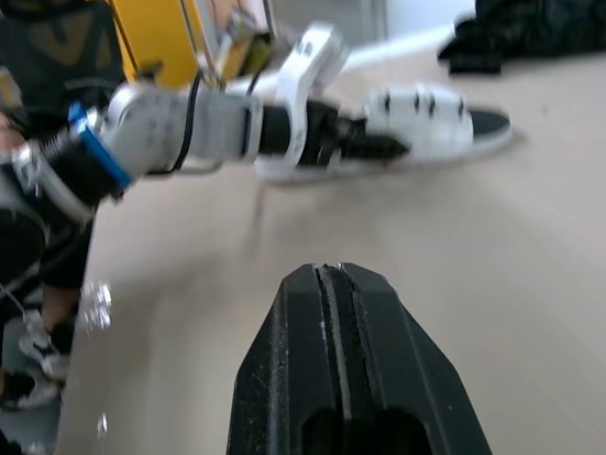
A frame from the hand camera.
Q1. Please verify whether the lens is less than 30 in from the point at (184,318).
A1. Yes.

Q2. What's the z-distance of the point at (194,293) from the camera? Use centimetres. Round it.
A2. 32 cm.

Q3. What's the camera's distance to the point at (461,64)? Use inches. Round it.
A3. Around 24 in.

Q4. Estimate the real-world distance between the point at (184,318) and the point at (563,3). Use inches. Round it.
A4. It comes to 25 in.

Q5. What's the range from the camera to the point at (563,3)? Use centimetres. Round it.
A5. 59 cm from the camera.

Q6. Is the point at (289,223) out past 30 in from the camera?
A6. No.

